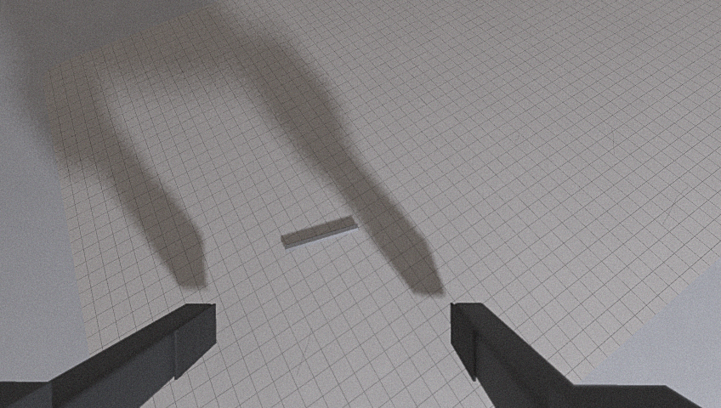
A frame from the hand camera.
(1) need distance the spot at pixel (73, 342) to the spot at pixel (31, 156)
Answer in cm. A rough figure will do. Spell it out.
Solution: Fourteen centimetres
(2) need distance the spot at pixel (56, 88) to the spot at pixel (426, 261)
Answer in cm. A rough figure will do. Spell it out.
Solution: Thirty-one centimetres
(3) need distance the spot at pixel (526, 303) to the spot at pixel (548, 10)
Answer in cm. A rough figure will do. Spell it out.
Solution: Twenty-four centimetres
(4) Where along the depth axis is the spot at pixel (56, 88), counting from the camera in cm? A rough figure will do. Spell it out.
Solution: Twenty-one centimetres
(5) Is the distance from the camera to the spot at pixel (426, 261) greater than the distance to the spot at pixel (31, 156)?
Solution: No
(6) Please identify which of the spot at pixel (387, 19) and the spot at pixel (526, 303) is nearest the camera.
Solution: The spot at pixel (526, 303)
